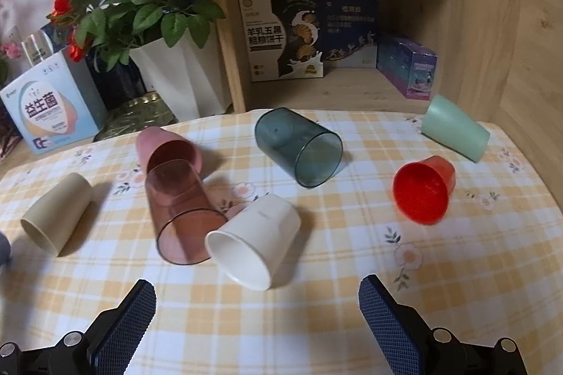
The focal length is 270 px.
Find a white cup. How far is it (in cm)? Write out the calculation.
Pixel: (236, 252)
Edges: (230, 277), (271, 194)
Size in the image = √((271 - 230)² + (277 - 194)²) = 93 px
Physical size ≈ 8.4 cm
Distance from the camera = focal length × physical size / size in the image = 270 × 8.4 / 93 = 24.4 cm
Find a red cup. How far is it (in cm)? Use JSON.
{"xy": [423, 186], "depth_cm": 25.4}
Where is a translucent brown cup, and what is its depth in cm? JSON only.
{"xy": [183, 213], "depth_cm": 21.0}
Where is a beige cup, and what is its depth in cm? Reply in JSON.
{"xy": [51, 219], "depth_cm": 24.7}
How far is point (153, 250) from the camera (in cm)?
27.3
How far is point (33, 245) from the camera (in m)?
0.30
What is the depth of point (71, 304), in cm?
23.5
